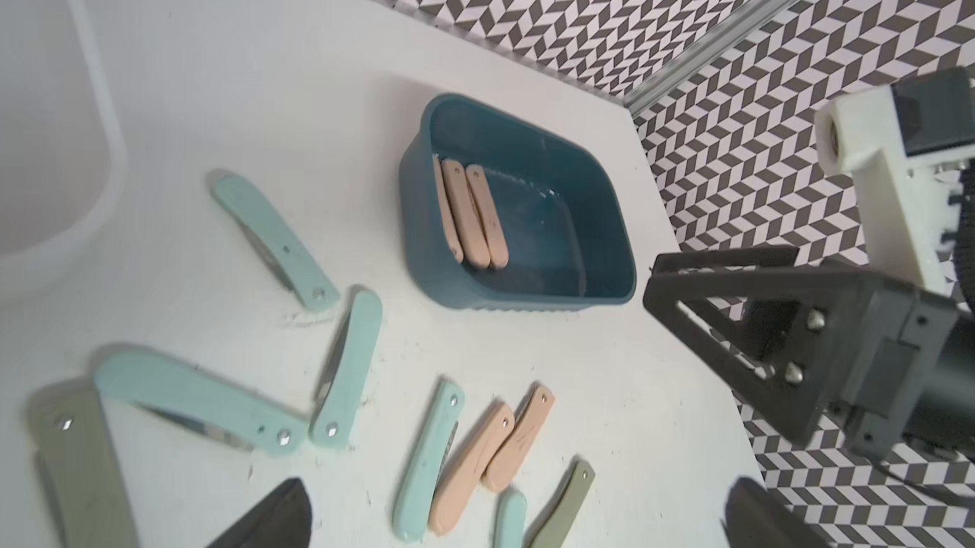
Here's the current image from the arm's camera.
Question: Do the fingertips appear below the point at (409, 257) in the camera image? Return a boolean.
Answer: True.

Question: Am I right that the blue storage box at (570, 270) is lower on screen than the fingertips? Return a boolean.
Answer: False.

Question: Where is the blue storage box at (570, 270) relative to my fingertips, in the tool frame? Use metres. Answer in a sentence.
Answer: Shift 0.082 meters right, 0.149 meters down and 0.359 meters forward.

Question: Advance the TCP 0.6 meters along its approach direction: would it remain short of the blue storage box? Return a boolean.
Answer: false

